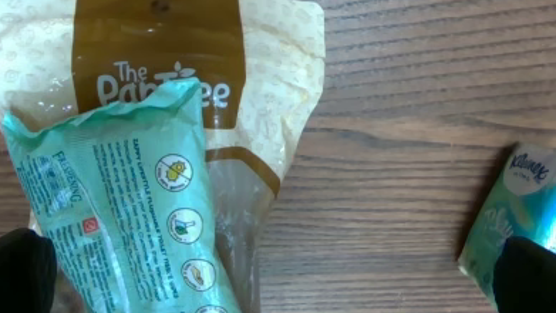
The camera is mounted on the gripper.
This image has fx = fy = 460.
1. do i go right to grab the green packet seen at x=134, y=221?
no
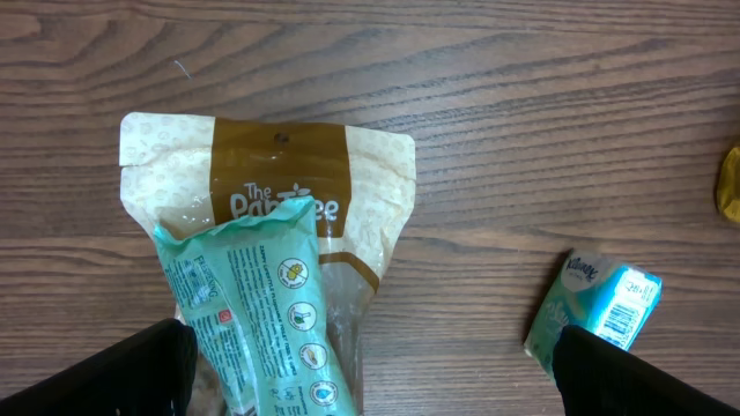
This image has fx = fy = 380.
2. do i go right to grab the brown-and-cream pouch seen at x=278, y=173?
no
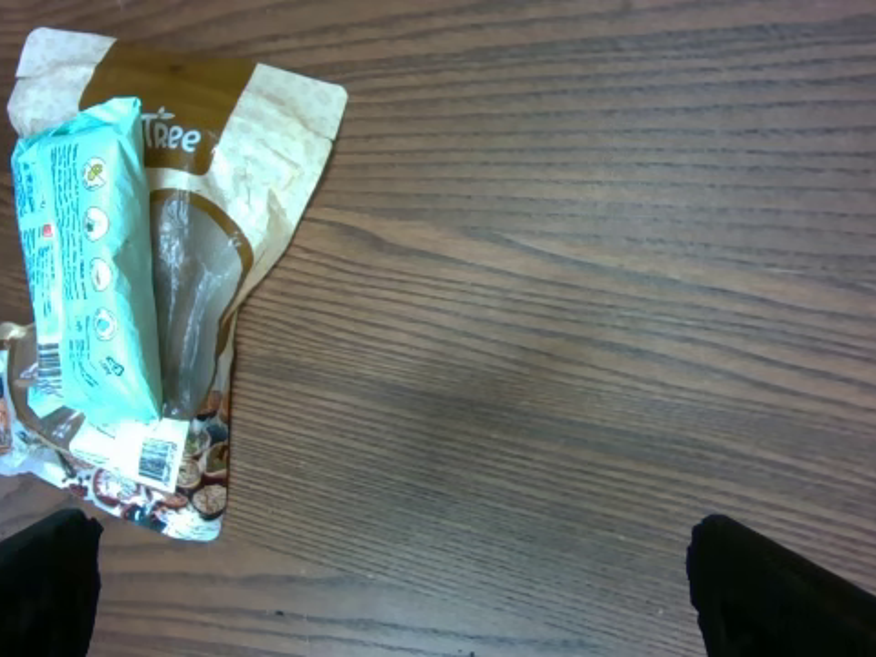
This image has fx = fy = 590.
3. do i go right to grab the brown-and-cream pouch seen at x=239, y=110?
no
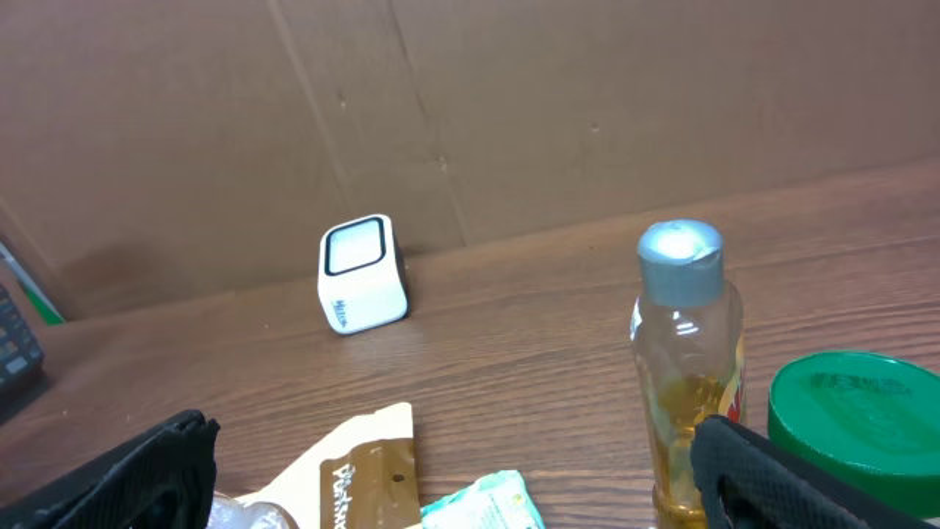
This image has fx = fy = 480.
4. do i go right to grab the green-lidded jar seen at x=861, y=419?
yes
